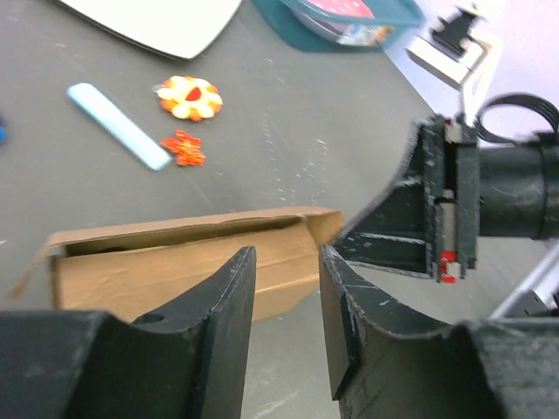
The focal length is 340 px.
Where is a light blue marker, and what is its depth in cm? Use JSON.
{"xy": [88, 98], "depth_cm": 34.0}
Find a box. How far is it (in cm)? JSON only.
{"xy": [120, 270], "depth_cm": 20.5}
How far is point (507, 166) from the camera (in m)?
0.192
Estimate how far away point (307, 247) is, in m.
0.269
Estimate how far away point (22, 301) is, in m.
0.248
